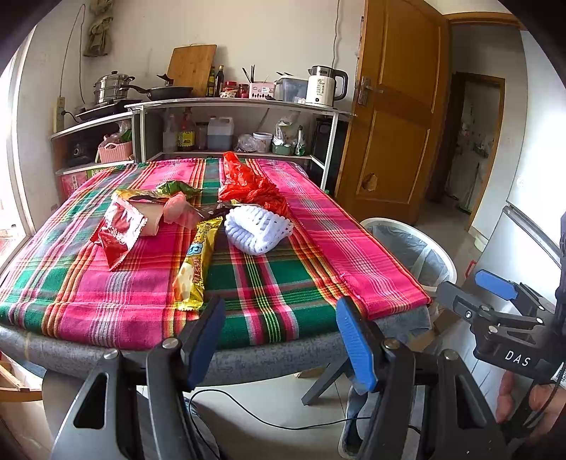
- Find the real distance, not the image one, between the spot at pixel (347, 207) and the spot at pixel (151, 114). Give it in m. No need to be exact. Tell me briefly.
- About 1.33 meters apart.
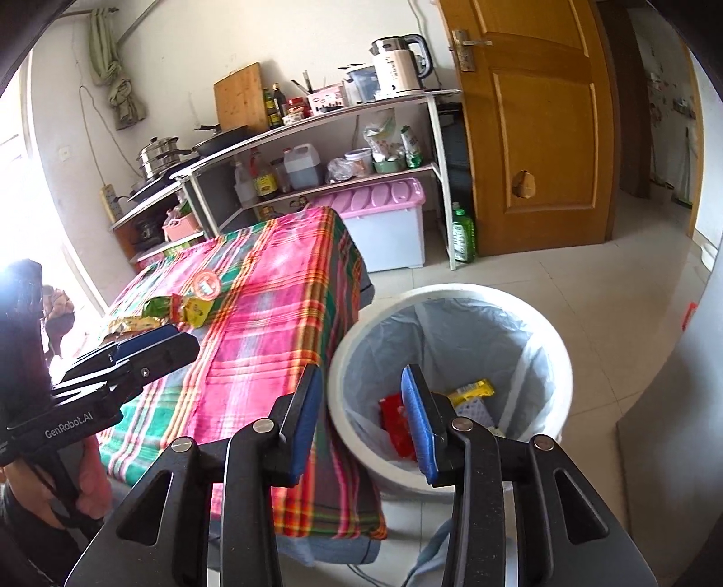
- Find the real distance, not the image one, between the spot at pixel (312, 143) and the spot at pixel (450, 312). Give it in m. No need to be exact. Tell me briefly.
- About 1.24 meters apart.
